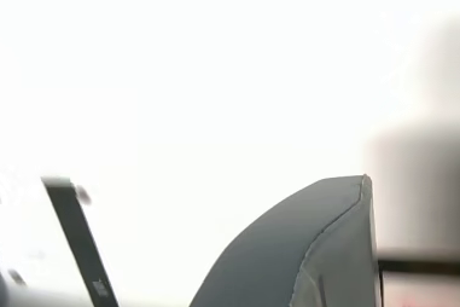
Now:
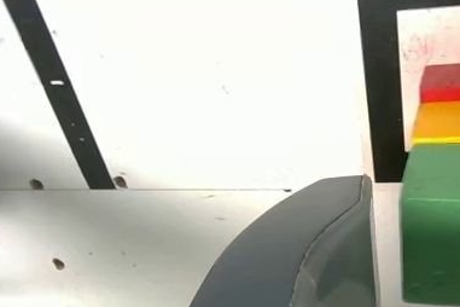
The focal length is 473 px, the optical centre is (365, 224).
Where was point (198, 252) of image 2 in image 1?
out of view
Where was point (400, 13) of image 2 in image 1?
[385, 275]
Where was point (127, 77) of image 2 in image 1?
[160, 289]
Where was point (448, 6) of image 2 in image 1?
[422, 274]
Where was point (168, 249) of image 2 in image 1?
out of view
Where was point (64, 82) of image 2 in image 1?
[105, 286]
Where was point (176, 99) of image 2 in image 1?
hidden
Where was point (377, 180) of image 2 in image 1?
out of view
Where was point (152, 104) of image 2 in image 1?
out of view
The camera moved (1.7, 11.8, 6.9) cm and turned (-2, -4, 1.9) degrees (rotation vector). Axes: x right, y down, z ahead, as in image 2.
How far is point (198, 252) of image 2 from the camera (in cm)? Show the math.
Same point in image 1: out of view, so can't triangulate
Depth by eye: about 31.5 cm
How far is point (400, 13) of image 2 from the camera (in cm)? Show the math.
Same point in image 1: (385, 275)
Lens distortion: small
Corrected for the turn = (385, 275) rotated by (2, 4, -1.9) degrees = (420, 257)
Parallax in y = 257 - 13 = 244 px
Pixels from centre = 257 - 224 = 33 px
Depth = (focal length * move down - pixels from centre * move ahead) / parallax = (473 * 11.8 - 33 * 6.9) / 244 = (5581.4 - 227.7) / 244 = 5353.7 / 244 = 21.9 cm
